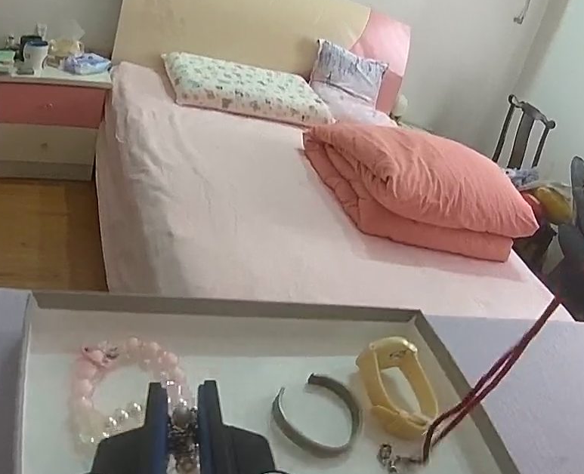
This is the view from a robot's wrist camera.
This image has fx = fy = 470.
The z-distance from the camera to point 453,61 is 9 feet.
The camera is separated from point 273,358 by 1 foot.
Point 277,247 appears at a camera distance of 4 feet.
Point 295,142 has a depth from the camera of 6 feet.
